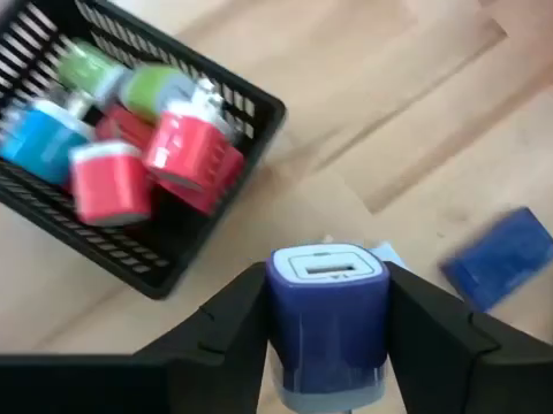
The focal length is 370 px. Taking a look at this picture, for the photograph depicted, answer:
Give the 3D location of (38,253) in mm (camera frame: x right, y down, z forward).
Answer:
(-142, 28, 227)

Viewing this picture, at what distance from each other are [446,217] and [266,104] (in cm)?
13.2

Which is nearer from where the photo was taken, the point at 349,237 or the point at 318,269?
the point at 318,269

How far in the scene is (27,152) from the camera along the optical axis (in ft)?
0.60

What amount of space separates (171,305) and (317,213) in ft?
0.34

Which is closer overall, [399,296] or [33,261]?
[399,296]

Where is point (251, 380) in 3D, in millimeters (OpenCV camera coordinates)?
(-5, 35, 76)

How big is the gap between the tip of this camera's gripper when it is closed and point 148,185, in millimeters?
113

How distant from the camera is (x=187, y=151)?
0.17 m

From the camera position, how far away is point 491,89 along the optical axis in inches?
9.58

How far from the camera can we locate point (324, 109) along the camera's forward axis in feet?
0.79

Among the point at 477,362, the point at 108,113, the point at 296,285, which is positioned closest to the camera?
the point at 477,362

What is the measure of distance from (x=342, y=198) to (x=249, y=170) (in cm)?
7.6

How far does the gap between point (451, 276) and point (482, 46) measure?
0.523ft

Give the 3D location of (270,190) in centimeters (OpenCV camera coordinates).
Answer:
(-0.4, -1.0, 23.3)

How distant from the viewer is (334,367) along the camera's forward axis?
89mm

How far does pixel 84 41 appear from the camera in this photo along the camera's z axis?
0.751 ft

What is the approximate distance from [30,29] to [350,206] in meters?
0.20

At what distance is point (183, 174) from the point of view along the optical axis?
0.17m

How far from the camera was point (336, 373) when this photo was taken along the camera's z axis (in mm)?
89

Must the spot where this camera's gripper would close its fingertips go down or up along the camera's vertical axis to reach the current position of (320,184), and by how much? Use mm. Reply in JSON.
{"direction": "up", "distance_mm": 34}

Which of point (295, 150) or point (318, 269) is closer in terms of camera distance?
point (318, 269)

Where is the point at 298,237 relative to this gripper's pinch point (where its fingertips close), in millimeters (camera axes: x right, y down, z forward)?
(-1, -1, 119)

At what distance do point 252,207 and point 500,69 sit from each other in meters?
0.19

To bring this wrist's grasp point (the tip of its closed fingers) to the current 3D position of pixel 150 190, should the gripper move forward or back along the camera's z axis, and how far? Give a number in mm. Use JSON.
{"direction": "forward", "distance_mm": 79}

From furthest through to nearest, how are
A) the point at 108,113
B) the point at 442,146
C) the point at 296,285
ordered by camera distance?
the point at 442,146
the point at 108,113
the point at 296,285

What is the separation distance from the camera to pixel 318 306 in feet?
0.28
